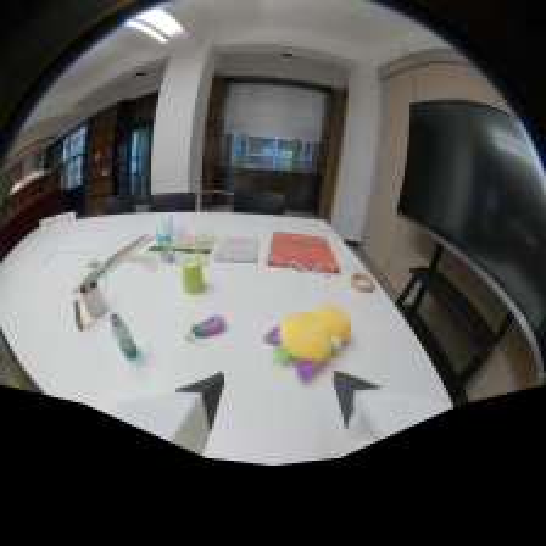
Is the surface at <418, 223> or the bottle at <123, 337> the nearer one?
Of the two, the surface at <418, 223> and the bottle at <123, 337>, the one nearest the camera is the bottle at <123, 337>.
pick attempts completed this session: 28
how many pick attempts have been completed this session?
28 pick attempts have been completed this session.
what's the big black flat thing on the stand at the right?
a large display screen
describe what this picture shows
A wide-angle view of a white table in a meeting room, with soft toys, a bottle, a green cup and some flat items on it, and two gripper jaws at the near edge.
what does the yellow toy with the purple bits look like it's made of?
soft plush fabric
